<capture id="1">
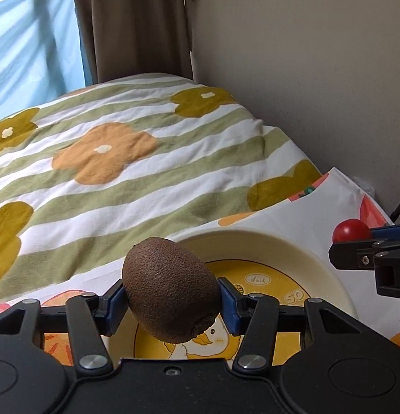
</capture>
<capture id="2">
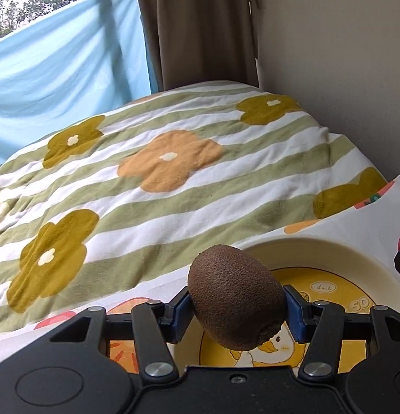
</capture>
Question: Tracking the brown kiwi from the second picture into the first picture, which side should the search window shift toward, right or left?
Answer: Left.

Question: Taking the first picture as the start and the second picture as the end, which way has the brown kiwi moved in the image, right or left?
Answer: Right.

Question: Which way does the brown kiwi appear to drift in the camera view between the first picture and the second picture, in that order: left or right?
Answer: Right.

